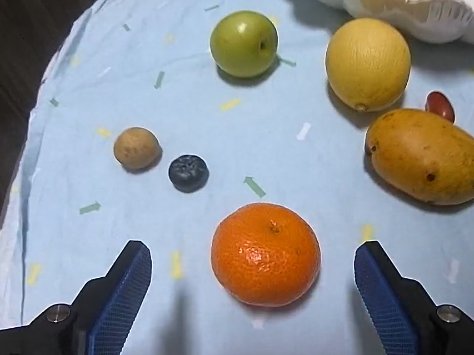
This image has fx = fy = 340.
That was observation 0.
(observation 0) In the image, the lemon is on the right.
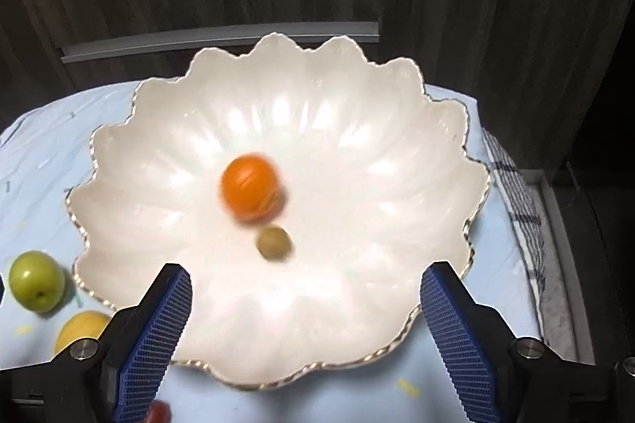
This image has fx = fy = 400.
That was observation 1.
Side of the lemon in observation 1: left.
